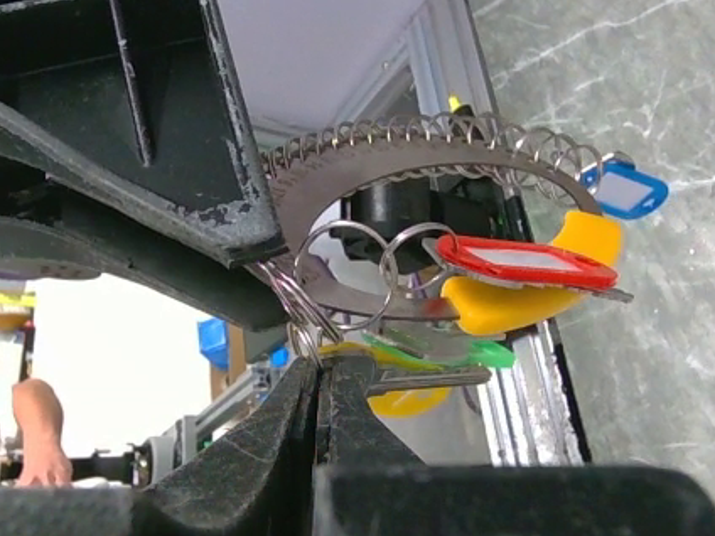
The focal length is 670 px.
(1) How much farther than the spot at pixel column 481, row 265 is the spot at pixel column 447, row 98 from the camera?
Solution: Around 51.6 cm, I think.
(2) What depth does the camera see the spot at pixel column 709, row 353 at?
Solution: The spot at pixel column 709, row 353 sits about 40.3 cm away.
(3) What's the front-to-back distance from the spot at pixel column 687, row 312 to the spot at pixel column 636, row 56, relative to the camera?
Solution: Roughly 6.4 cm farther from the camera.
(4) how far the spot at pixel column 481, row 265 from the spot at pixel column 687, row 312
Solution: Approximately 33.0 cm.
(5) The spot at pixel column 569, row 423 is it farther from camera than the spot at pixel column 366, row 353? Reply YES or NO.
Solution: YES
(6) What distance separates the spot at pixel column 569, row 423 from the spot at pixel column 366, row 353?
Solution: Best guess: 38.1 cm.
